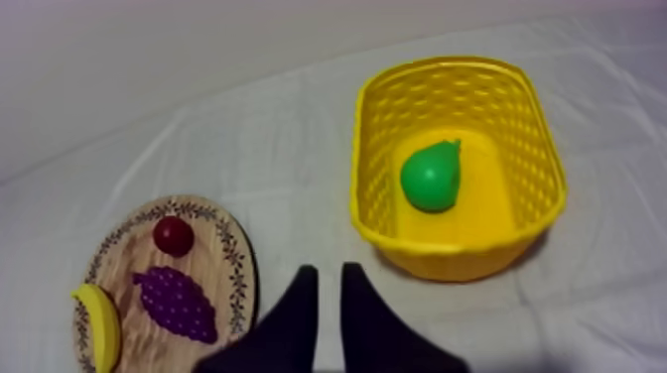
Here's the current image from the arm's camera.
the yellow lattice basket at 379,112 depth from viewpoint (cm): 41.8
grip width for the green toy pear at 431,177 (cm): 6.3
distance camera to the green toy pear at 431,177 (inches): 15.0
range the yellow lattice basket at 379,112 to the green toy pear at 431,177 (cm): 9.4
